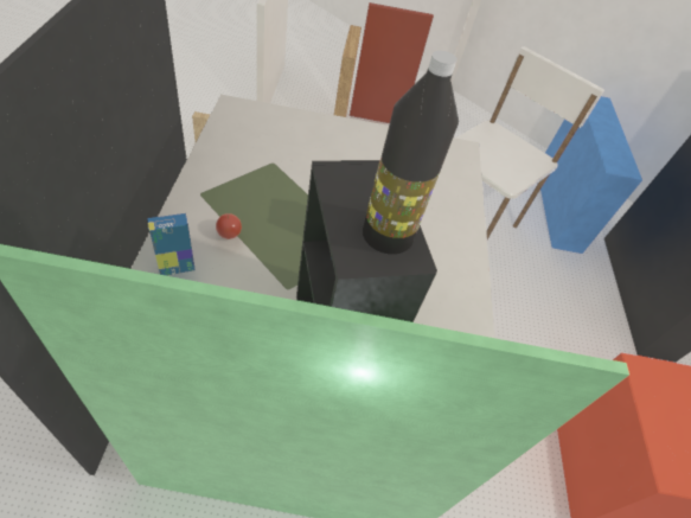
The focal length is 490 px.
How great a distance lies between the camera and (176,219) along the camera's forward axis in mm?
1138

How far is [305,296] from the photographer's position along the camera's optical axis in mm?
1248

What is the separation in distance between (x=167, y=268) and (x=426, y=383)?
0.73 meters

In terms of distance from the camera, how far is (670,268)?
225.3cm

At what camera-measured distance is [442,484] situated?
1.22m

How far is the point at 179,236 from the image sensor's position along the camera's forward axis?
115.3 centimetres

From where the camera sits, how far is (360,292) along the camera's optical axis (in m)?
0.79

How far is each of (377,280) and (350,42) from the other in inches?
86.17

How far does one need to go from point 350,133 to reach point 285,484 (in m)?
1.18

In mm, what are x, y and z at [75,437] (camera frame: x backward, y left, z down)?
(-1451, 838, 554)

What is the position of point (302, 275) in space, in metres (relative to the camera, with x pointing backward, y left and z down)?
(-1.176, 0.104, 0.040)

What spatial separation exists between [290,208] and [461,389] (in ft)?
2.69

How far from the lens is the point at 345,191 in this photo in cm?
88.5

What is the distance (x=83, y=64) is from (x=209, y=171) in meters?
0.45

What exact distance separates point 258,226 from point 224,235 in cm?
11.9

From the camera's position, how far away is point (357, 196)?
88.2 centimetres

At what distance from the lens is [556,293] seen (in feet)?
8.29

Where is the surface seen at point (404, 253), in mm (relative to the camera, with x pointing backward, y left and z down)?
(-810, -97, -9)
